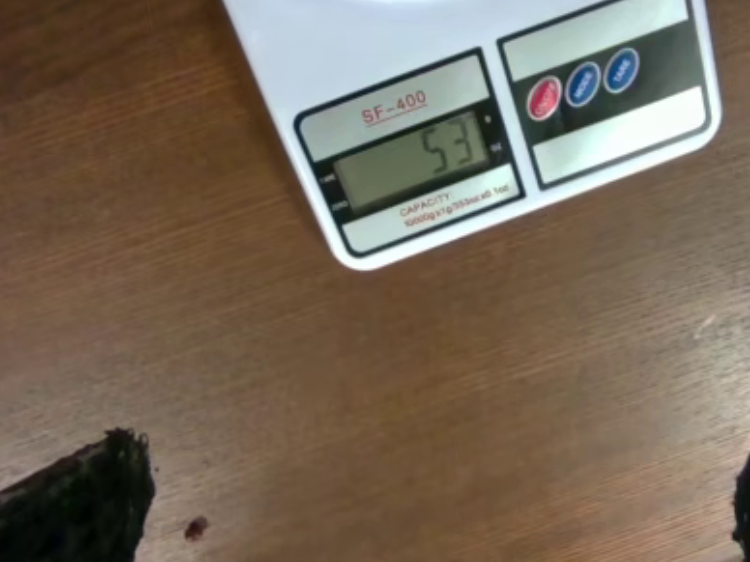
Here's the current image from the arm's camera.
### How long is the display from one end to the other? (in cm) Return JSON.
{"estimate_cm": 5.1}

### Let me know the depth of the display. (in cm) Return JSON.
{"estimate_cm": 22.1}

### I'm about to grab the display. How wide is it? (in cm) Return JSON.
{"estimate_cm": 1.8}

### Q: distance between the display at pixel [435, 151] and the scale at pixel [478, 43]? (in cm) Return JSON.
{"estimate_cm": 3.9}

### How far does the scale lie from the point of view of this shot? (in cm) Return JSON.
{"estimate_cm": 21.0}

